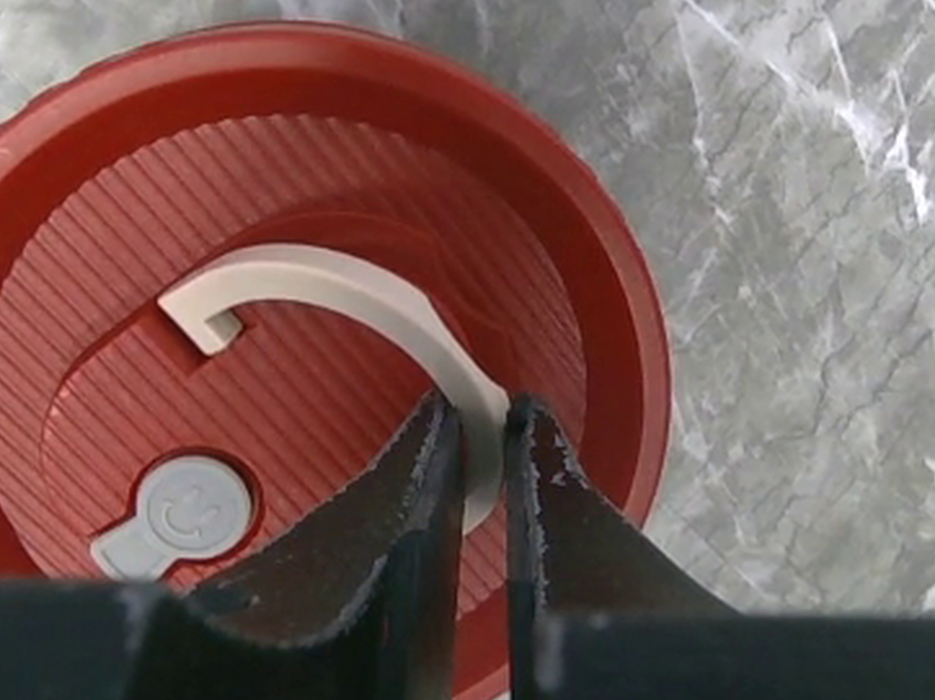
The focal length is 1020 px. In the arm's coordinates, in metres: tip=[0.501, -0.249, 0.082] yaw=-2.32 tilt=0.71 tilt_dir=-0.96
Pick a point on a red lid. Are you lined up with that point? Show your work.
Red lid: at (32, 380)
Spot straight below the gripper: (473, 371)
Gap right in the image ≈ -0.071 m
Gap up in the image ≈ 0.002 m
Image right, in the arm's axes = (cos(yaw), sin(yaw)) = (cos(-2.32), sin(-2.32)) = (-0.681, -0.732)
Image up, in the arm's axes = (-sin(yaw), cos(yaw)) = (0.732, -0.681)
Move = gap right × image right + gap up × image up = -0.071 × (-0.681, -0.732) + 0.002 × (0.732, -0.681) = (0.050, 0.051) m
New position = tip + move = (0.501, -0.249) + (0.050, 0.051) = (0.551, -0.198) m
Length of the move = √(0.050² + 0.051²) = 0.071 m
Lined up (within 0.02 m)? 0.071 ≥ 0.02, so no
